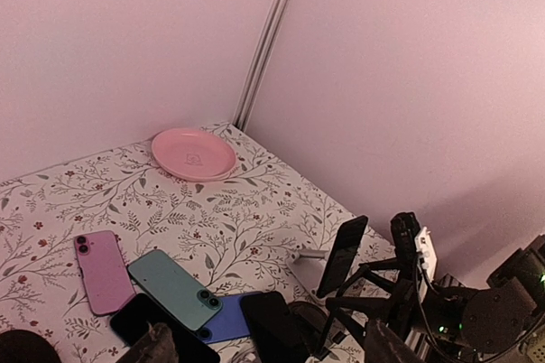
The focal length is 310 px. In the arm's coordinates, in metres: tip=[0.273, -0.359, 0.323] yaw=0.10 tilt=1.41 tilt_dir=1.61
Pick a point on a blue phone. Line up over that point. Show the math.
Blue phone: pixel (228, 326)
Where the gripper would land: below the picture
Gap right in the picture ≈ 0.048 m
Gap up in the picture ≈ 0.168 m
Picture right, in the arm's axes = (cos(yaw), sin(yaw)) = (cos(0.10), sin(0.10)) = (0.995, 0.100)
Picture up, in the arm's axes = (-sin(yaw), cos(yaw)) = (-0.100, 0.995)
Move = gap right × picture right + gap up × picture up = 0.048 × (0.995, 0.100) + 0.168 × (-0.100, 0.995) = (0.031, 0.172) m
Target = tip + move = (0.273, -0.359) + (0.031, 0.172) = (0.304, -0.187) m
Distance to move = √(0.031² + 0.172²) = 0.175 m
Lined up before moving (within 0.02 m)? 0.175 ≥ 0.02, so no
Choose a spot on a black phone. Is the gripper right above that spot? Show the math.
Black phone: pixel (272, 326)
Where the gripper would land: below the picture
Gap right in the picture ≈ 0.112 m
Gap up in the picture ≈ 0.176 m
Picture right, in the arm's axes = (cos(yaw), sin(yaw)) = (cos(0.10), sin(0.10)) = (0.995, 0.100)
Picture up, in the arm's axes = (-sin(yaw), cos(yaw)) = (-0.100, 0.995)
Move = gap right × picture right + gap up × picture up = 0.112 × (0.995, 0.100) + 0.176 × (-0.100, 0.995) = (0.094, 0.186) m
Target = tip + move = (0.273, -0.359) + (0.094, 0.186) = (0.367, -0.173) m
Distance to move = √(0.094² + 0.186²) = 0.208 m
Lined up (within 0.02 m)? 0.208 ≥ 0.02, so no
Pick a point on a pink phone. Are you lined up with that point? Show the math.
Pink phone: pixel (110, 290)
Where the gripper would land: below the picture
Gap right in the picture ≈ -0.128 m
Gap up in the picture ≈ 0.178 m
Picture right, in the arm's axes = (cos(yaw), sin(yaw)) = (cos(0.10), sin(0.10)) = (0.995, 0.100)
Picture up, in the arm's axes = (-sin(yaw), cos(yaw)) = (-0.100, 0.995)
Move = gap right × picture right + gap up × picture up = -0.128 × (0.995, 0.100) + 0.178 × (-0.100, 0.995) = (-0.145, 0.164) m
Target = tip + move = (0.273, -0.359) + (-0.145, 0.164) = (0.128, -0.195) m
Distance to move = √((-0.145)² + 0.164²) = 0.219 m
Lined up (within 0.02 m)? 0.219 ≥ 0.02, so no
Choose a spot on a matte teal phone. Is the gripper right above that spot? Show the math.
Matte teal phone: pixel (164, 279)
Where the gripper would land: below the picture
Gap right in the picture ≈ -0.056 m
Gap up in the picture ≈ 0.219 m
Picture right, in the arm's axes = (cos(yaw), sin(yaw)) = (cos(0.10), sin(0.10)) = (0.995, 0.100)
Picture up, in the arm's axes = (-sin(yaw), cos(yaw)) = (-0.100, 0.995)
Move = gap right × picture right + gap up × picture up = -0.056 × (0.995, 0.100) + 0.219 × (-0.100, 0.995) = (-0.078, 0.212) m
Target = tip + move = (0.273, -0.359) + (-0.078, 0.212) = (0.195, -0.147) m
Distance to move = √((-0.078)² + 0.212²) = 0.226 m
Lined up (within 0.02 m)? 0.226 ≥ 0.02, so no
